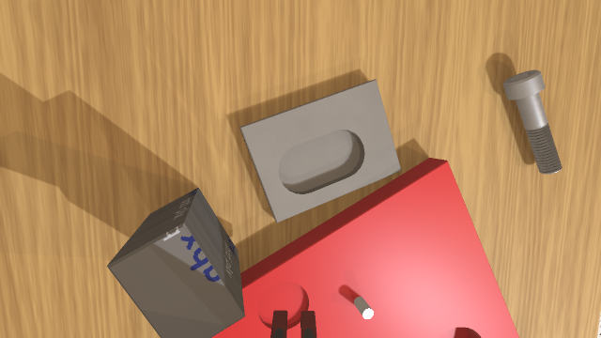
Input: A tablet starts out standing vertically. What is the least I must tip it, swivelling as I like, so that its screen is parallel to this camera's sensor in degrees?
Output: about 74°
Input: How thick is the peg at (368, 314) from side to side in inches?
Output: about 0.2 inches
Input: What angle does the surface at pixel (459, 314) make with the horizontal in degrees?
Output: about 0°
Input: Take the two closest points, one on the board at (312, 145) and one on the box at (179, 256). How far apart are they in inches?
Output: about 1.0 inches
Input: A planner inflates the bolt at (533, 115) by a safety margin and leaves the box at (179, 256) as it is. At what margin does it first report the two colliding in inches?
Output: about 7.1 inches
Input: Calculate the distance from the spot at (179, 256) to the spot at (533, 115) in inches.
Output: about 8.0 inches
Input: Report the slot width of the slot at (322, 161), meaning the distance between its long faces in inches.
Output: about 1.0 inches
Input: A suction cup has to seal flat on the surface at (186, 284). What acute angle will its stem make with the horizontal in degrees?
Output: about 90°
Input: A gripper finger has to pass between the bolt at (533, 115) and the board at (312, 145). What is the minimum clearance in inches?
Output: about 3.1 inches
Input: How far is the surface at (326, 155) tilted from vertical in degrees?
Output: about 90°
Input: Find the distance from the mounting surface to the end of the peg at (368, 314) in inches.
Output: about 0.5 inches
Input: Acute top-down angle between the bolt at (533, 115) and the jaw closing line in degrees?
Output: about 61°
